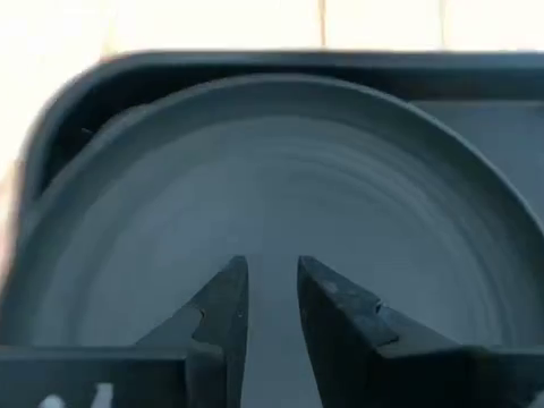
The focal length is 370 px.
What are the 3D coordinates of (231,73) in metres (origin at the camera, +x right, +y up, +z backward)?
(-0.022, 0.072, -0.201)

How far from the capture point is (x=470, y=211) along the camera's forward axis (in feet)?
0.67

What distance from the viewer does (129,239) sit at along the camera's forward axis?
0.18m

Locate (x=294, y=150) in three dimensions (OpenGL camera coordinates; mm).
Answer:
(11, 29, -199)

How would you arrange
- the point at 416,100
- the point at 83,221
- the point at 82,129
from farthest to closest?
the point at 416,100
the point at 82,129
the point at 83,221

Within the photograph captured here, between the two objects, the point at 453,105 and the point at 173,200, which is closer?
the point at 173,200

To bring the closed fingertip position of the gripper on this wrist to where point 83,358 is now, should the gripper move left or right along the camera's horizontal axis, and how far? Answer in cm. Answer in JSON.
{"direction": "left", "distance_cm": 2.0}

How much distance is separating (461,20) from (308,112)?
134mm

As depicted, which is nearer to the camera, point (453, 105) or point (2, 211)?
point (2, 211)

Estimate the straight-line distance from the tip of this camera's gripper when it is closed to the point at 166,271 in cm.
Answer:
8.8

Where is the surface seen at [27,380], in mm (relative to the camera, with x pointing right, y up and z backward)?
(-23, -17, -33)

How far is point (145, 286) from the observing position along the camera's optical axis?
0.570ft

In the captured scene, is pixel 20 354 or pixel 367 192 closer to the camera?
pixel 20 354

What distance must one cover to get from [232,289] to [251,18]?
20.0 centimetres

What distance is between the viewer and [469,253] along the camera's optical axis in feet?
0.66

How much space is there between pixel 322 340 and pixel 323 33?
203 mm

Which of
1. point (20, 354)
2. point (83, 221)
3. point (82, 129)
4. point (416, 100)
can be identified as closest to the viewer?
point (20, 354)

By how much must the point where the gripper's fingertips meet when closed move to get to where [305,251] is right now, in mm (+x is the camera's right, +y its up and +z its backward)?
(15, -5, -82)

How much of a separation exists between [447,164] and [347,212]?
60 mm

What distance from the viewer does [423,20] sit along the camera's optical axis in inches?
9.60

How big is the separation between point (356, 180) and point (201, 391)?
171 mm

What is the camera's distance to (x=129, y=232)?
17.6 centimetres

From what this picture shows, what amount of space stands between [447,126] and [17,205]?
0.23 metres

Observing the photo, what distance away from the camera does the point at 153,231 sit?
7.06 inches

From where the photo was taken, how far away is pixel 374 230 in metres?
0.20

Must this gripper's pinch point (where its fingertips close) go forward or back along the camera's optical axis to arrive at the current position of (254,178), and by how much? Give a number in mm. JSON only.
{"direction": "forward", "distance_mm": 85}

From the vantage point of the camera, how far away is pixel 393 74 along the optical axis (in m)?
0.21
